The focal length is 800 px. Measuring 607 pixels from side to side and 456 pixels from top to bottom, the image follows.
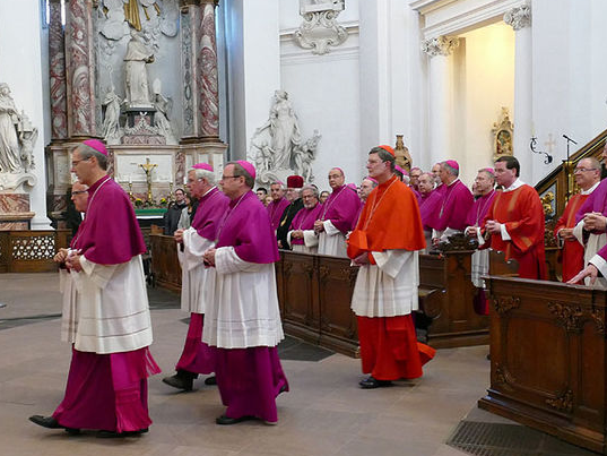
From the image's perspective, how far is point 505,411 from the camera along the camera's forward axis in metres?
5.55

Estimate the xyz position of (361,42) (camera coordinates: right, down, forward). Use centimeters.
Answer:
(146, -470, 2067)

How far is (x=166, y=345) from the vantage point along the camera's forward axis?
8787mm

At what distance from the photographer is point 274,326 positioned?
565cm

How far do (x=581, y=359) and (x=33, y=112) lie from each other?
636 inches

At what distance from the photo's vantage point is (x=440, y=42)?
751 inches

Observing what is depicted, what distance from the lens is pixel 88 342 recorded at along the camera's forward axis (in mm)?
5067

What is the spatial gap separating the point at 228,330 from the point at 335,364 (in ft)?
7.46

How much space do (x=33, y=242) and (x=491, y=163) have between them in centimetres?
1093

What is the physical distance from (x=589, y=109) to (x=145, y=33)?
12.6m

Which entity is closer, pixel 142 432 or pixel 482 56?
pixel 142 432

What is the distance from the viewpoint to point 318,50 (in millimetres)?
21328

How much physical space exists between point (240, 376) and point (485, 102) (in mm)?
16050

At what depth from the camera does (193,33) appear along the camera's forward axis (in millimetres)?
21631

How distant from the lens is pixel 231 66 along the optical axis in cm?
2269

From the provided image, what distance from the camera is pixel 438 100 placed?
19190mm

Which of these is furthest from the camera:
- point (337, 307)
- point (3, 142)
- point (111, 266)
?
point (3, 142)

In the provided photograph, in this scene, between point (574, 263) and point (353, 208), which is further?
point (353, 208)

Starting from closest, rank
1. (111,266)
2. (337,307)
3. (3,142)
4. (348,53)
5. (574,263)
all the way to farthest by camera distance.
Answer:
(111,266) → (574,263) → (337,307) → (3,142) → (348,53)

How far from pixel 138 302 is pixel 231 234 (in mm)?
838

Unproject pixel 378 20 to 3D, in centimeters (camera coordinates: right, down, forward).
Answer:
(181, -502, 1982)

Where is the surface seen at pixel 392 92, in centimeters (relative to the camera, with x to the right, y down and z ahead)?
(219, -333, 1998)
